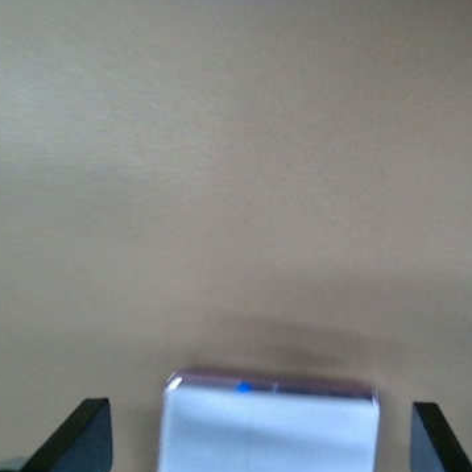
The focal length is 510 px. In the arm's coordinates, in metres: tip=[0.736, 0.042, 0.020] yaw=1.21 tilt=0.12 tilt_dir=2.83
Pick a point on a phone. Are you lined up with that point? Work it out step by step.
Phone: pixel (269, 464)
Where the gripper would land: (268, 404)
Offset right in the picture ≈ 0.001 m
Offset up in the picture ≈ -0.022 m
Picture right, in the arm's axes = (cos(yaw), sin(yaw)) = (cos(1.21), sin(1.21)) = (0.353, 0.936)
Picture up, in the arm's axes = (-sin(yaw), cos(yaw)) = (-0.936, 0.353)
Move = offset right × picture right + offset up × picture up = 0.001 × (0.353, 0.936) + (-0.022) × (-0.936, 0.353) = (0.021, -0.007) m
Goal = tip + move = (0.736, 0.042) + (0.021, -0.007) = (0.757, 0.035) m
Length of the move = √(0.021² + (-0.007)²) = 0.022 m
Lined up (within 0.02 m)? 0.022 ≥ 0.02, so no
